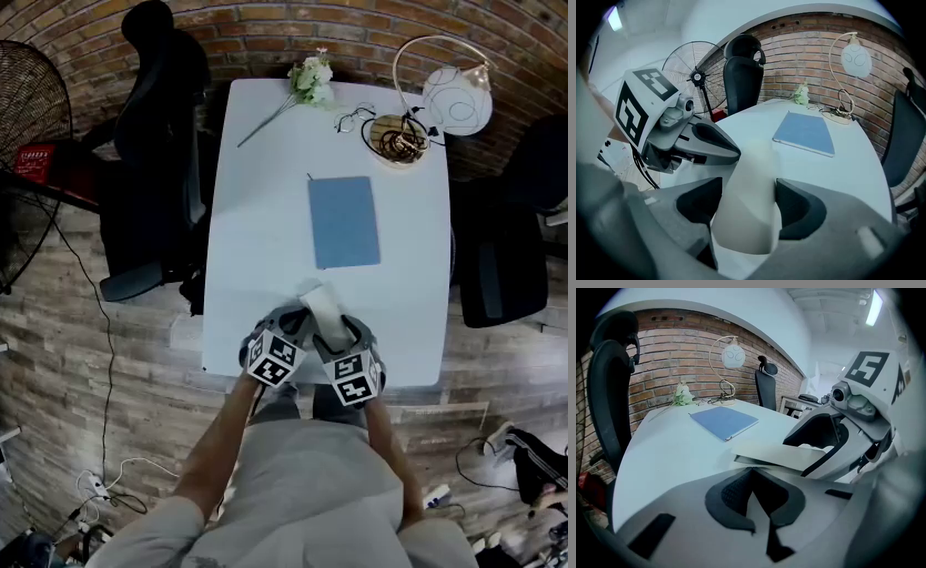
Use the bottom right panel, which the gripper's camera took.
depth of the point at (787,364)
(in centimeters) 127.5 cm.
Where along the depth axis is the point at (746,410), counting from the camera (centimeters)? 38.7 cm.
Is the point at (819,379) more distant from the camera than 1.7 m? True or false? True.
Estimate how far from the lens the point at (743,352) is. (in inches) 13.7 in.
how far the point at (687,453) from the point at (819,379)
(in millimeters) 4617 mm.
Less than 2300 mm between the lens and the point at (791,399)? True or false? True.
